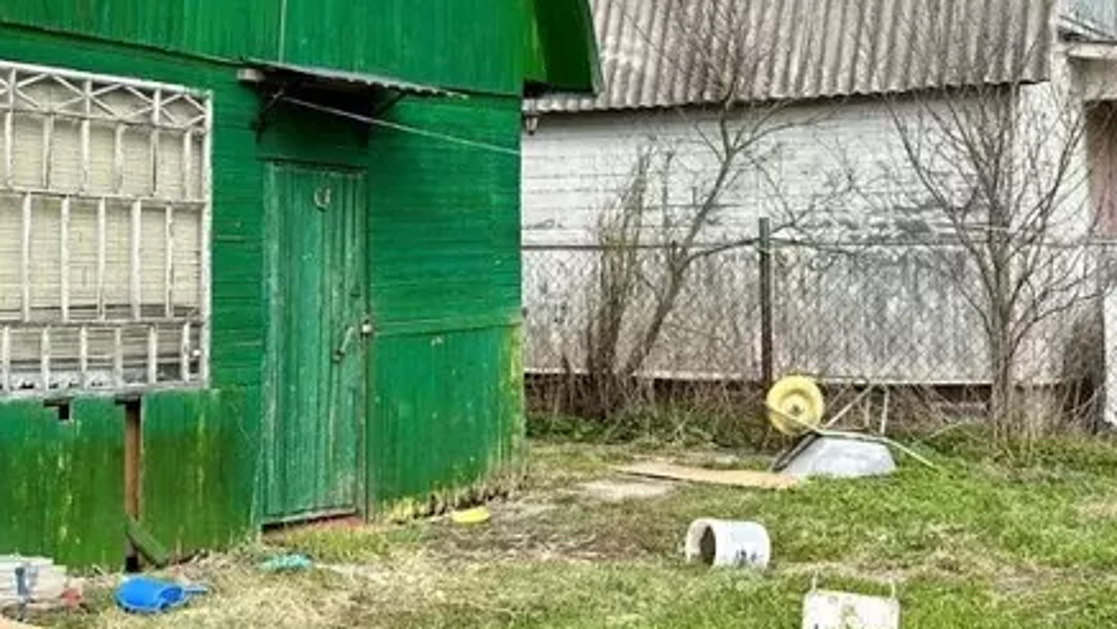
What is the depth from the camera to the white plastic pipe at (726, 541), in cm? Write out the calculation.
Edges: (682, 543), (771, 547)
Actual size across the line of sight ≈ 44.3 cm
Size in the image = √((771 - 682)² + (547 - 543)²) = 89 px
Focal length ≈ 1820 px
Depth = focal length · actual size / size in the image = 1820 · 44.3 / 89 = 905.9 cm
